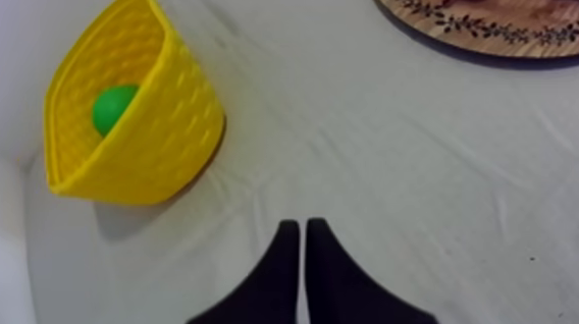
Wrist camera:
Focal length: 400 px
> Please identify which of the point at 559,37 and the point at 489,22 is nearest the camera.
point at 559,37
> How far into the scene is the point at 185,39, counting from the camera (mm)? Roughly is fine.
516
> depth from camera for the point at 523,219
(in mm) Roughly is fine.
220
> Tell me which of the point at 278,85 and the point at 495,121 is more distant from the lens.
point at 278,85
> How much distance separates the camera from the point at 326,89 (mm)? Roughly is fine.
350
